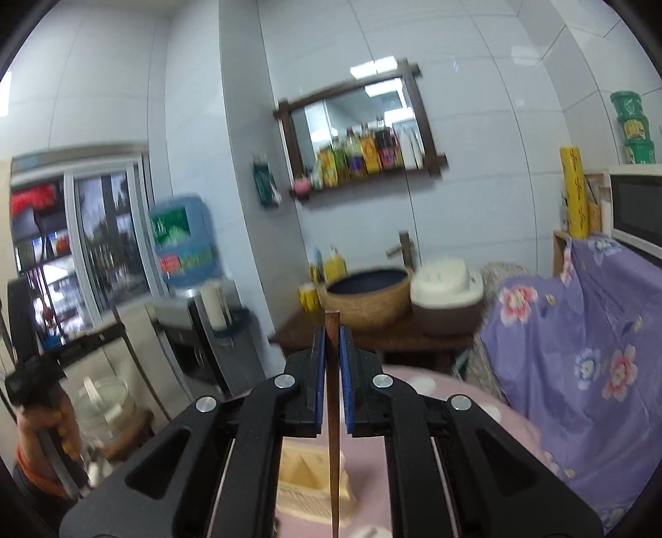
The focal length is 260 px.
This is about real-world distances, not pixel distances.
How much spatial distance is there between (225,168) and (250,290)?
1.767 ft

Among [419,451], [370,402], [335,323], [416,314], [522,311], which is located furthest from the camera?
[416,314]

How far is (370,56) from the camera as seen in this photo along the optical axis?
0.923 m

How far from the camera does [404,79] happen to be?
889mm

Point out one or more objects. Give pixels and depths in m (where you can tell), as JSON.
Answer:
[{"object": "rice cooker", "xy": [447, 290], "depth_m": 0.660}, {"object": "pink table", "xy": [472, 391]}]

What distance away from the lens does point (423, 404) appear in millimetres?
63

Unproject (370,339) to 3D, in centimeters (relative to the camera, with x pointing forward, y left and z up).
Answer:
(83.2, -13.2, -24.3)

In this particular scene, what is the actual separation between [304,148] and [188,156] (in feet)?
1.961

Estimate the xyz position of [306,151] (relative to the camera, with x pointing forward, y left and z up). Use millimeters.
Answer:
(1223, 130, 603)

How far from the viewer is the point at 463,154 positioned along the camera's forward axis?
924 millimetres

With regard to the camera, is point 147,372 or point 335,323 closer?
point 335,323

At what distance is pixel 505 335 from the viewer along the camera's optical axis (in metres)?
0.603

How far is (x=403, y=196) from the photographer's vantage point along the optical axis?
1093mm

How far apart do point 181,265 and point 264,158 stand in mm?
620

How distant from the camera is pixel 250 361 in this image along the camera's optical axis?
1.129 meters

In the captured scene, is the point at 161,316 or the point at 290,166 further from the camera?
the point at 290,166

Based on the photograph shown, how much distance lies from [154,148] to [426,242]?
1477 mm

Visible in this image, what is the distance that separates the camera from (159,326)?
99.5 centimetres
